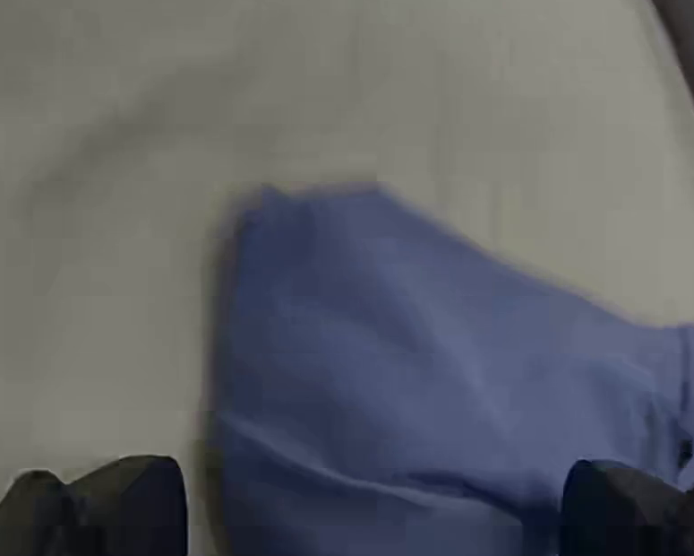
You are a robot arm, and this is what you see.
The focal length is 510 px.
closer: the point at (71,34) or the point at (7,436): the point at (7,436)
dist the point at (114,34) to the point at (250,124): 2.0 in
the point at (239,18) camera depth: 6.3 in
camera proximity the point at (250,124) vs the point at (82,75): the point at (82,75)
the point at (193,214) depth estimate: 5.3 in
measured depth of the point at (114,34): 5.0 in
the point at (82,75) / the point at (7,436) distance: 3.7 in
